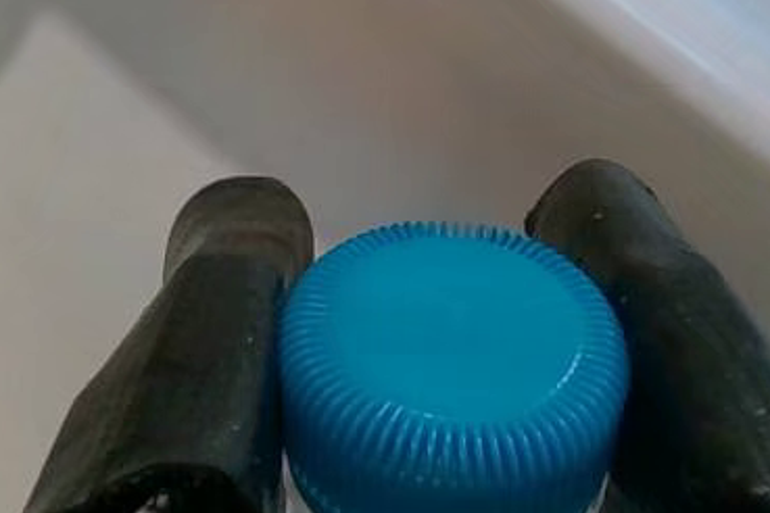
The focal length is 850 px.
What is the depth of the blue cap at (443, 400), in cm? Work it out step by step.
Real size ≈ 2.7 cm
Edges: (284, 400), (622, 400)
Size in the image = 622 - 284 = 338 px
Depth = focal length × real size / size in the image = 850 × 2.7 / 338 = 6.8 cm
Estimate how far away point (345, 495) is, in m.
0.07
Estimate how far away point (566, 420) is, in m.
0.06
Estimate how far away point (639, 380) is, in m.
0.07
